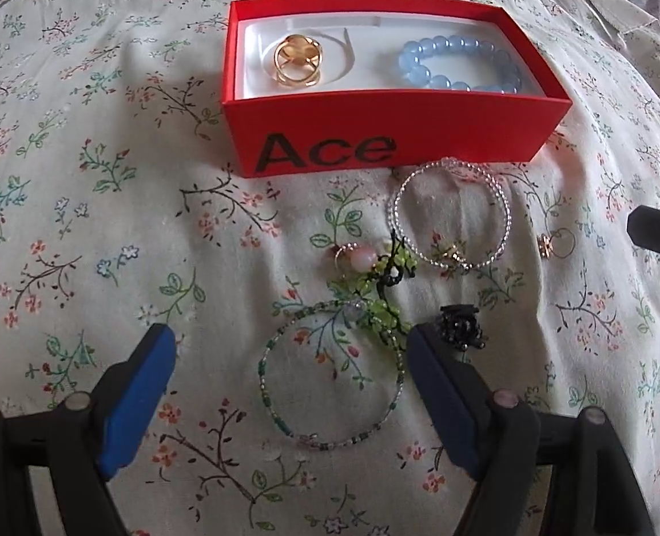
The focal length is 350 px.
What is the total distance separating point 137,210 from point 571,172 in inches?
10.37

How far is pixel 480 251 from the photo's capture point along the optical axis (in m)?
0.17

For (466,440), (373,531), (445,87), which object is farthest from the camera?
(445,87)

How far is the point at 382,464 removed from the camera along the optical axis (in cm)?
12.7

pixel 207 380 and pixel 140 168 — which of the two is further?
pixel 140 168

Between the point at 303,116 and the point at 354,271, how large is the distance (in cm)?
7.2

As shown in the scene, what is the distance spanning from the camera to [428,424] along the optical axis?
0.14 m

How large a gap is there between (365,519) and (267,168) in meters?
0.17

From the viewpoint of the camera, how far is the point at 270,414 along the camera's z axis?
13.4 centimetres

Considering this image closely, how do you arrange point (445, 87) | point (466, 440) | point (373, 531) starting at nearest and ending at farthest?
point (466, 440) → point (373, 531) → point (445, 87)

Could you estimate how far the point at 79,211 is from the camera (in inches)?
6.09

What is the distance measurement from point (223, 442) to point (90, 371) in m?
0.07

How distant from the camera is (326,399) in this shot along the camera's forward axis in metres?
0.14

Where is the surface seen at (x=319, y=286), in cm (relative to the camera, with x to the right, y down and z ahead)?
(-0.4, 0.8, 15.6)

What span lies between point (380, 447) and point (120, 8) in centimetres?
44.4

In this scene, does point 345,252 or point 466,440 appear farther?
point 345,252

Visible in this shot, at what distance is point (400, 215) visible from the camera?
175mm

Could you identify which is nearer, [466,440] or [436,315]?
[466,440]

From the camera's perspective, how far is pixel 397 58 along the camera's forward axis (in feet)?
0.54

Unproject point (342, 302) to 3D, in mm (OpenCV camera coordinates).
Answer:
(5, 15, 154)

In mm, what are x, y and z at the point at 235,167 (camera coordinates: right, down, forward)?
(-51, -54, 179)

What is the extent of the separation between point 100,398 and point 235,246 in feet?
0.33

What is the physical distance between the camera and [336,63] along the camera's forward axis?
16.6 cm
